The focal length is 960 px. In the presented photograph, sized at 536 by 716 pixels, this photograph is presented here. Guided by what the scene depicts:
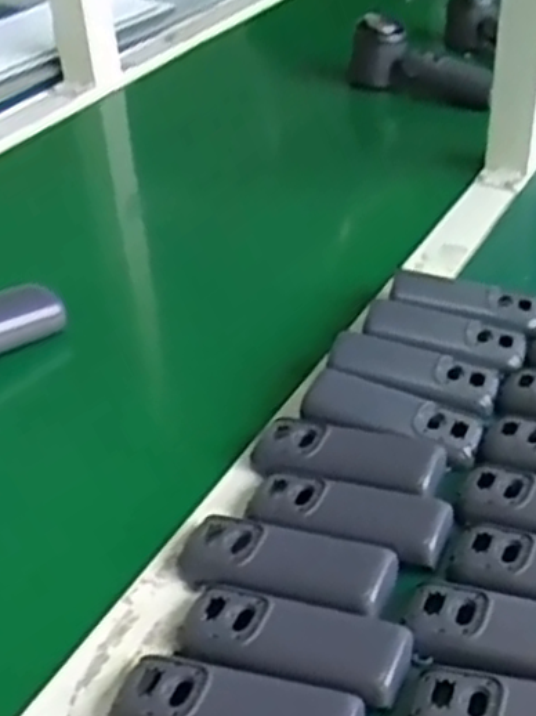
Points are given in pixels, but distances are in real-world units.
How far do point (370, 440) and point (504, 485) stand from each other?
7.8cm

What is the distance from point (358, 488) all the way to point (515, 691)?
146 millimetres

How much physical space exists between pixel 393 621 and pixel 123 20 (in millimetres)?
901

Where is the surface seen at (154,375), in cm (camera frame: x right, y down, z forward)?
(-13.2, 2.4, 117.6)

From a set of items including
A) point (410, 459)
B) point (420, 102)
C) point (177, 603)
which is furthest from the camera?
point (420, 102)

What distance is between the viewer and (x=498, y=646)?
1.358 feet

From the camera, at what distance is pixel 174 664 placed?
1.367 ft

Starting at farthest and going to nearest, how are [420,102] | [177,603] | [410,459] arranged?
[420,102] > [410,459] > [177,603]

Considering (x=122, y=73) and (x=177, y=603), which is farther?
(x=122, y=73)

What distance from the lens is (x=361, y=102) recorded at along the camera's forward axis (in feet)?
3.455

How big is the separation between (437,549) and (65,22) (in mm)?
704

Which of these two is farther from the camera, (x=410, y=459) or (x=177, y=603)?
(x=410, y=459)

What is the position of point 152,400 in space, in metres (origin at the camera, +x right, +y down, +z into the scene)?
(-0.135, 0.053, 1.176)

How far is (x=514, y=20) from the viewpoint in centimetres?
75.8

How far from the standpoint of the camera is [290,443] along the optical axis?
535mm

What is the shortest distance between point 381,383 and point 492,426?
7.2 cm

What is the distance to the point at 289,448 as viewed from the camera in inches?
20.97

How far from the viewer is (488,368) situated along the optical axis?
1.930 ft

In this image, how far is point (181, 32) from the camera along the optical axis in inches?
42.66

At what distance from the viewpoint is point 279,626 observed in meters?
0.428

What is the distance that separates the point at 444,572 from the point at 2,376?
333 mm

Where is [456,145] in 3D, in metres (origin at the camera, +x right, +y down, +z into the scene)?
(0.186, -0.205, 0.961)
